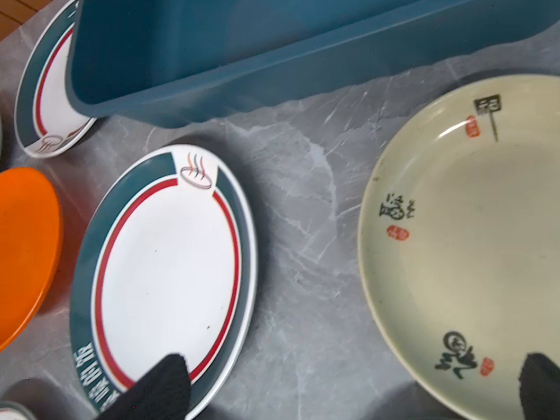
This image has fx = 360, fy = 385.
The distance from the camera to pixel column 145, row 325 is 0.299 m.
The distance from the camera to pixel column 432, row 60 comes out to 0.182 m.
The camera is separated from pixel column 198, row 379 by 0.253 m.
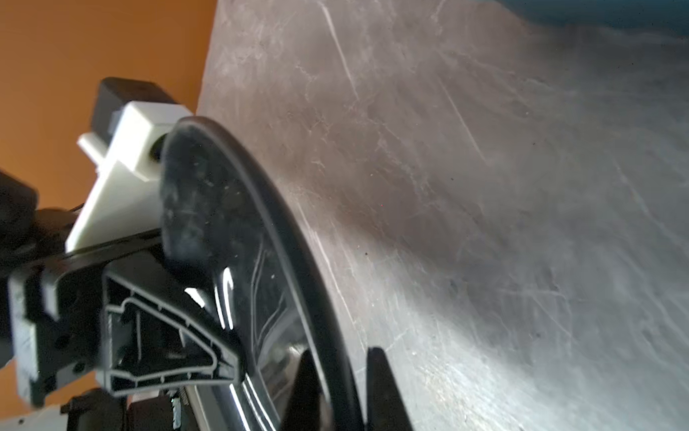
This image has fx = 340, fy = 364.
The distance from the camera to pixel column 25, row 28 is 0.516 m.
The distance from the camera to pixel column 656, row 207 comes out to 0.132 m.
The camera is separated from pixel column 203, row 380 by 0.164 m.
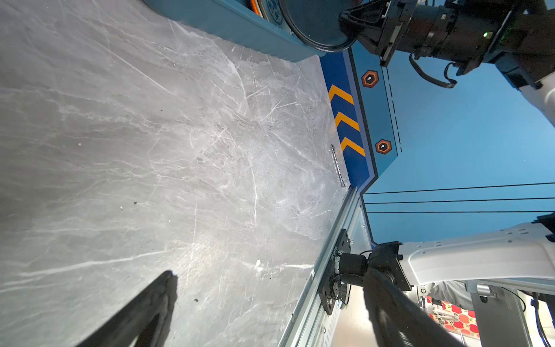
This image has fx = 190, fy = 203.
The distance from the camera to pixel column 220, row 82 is 0.256 m.
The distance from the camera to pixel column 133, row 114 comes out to 0.172 m.
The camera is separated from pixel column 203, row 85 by 0.234 m.
